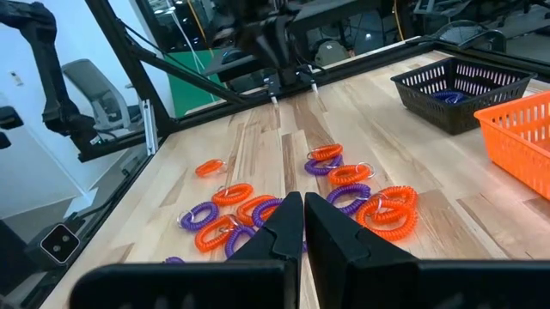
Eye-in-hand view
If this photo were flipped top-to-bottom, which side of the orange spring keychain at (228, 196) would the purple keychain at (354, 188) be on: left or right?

right

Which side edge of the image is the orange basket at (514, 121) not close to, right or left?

left

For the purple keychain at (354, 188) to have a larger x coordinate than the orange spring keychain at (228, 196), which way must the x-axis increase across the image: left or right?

right

